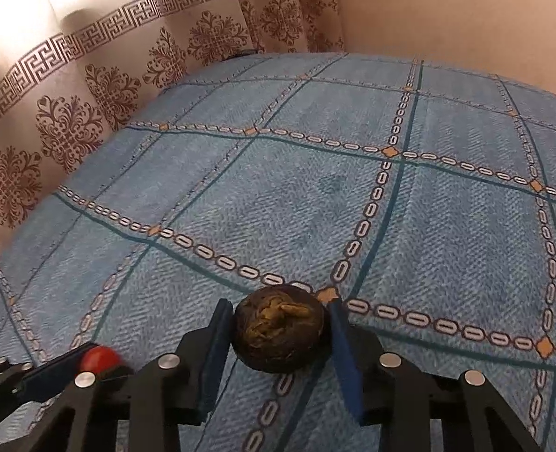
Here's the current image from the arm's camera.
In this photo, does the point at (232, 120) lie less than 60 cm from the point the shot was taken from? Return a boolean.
true
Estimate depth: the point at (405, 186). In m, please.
approx. 0.180 m
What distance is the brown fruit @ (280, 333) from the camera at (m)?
approx. 0.103 m
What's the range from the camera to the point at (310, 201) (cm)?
approx. 18.8 cm
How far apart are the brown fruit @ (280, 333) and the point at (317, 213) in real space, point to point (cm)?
approx. 9.4 cm
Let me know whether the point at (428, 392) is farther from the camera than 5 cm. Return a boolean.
true
